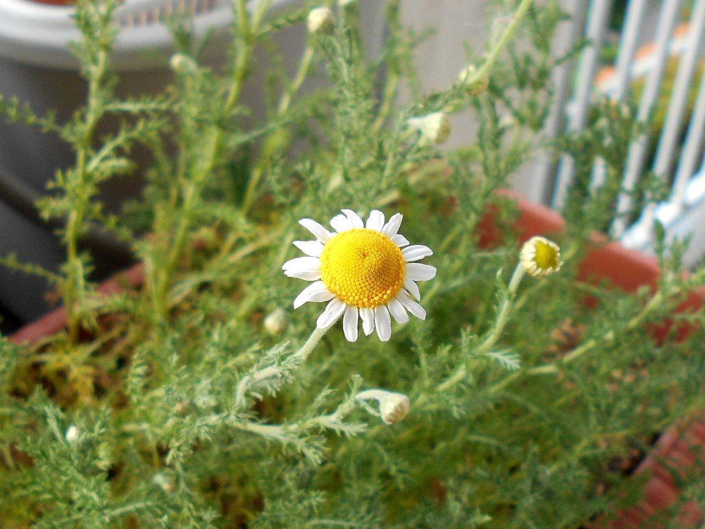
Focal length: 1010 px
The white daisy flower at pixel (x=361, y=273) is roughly 1.0 inches across.
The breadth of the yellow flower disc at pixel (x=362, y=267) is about 0.6 inches.
